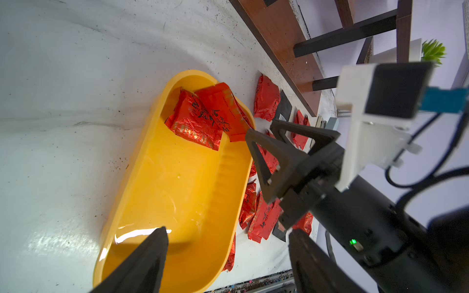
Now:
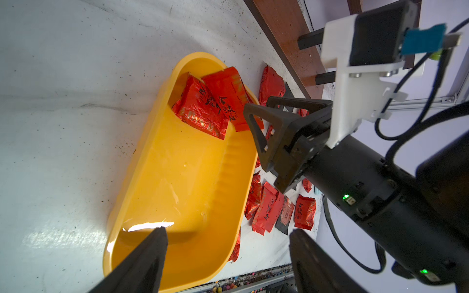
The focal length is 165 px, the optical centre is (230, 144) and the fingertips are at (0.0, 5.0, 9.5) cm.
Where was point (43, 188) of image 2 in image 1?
[37, 206]
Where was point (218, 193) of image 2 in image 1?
[213, 202]
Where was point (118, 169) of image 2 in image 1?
[111, 184]
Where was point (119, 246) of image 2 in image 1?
[111, 259]
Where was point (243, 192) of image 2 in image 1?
[237, 202]
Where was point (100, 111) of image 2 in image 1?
[94, 128]
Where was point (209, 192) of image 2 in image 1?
[204, 202]
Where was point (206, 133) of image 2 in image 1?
[200, 145]
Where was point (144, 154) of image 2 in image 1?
[136, 168]
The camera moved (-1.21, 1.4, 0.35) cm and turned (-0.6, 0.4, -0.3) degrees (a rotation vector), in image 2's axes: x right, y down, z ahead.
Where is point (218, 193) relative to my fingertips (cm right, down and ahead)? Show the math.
In image 1: (213, 202)
Lens distortion: small
With the camera's turn undone = (213, 202) rotated by (0.6, -0.4, 0.3) degrees = (212, 200)
Parallax in y = 200 − 193 = 7 px, too small to triangulate
Depth ≈ 27.9 cm
Right of the camera ≈ -2.0 cm
Down from the camera ≈ 7.7 cm
From the fingertips = (right, down, depth) − fingertips = (-2.0, 7.7, 27.9) − (0.0, 5.0, 9.5) = (-2.0, 2.7, 18.4) cm
Between the fingers? no
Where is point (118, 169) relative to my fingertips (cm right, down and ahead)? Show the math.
In image 1: (111, 184)
Lens distortion: small, but non-square pixels can throw off triangulation
Depth ≈ 18.8 cm
Right of the camera ≈ -12.8 cm
Down from the camera ≈ 2.7 cm
From the fingertips = (right, down, depth) − fingertips = (-12.8, 2.7, 18.8) − (0.0, 5.0, 9.5) = (-12.8, -2.3, 9.3) cm
Between the fingers? no
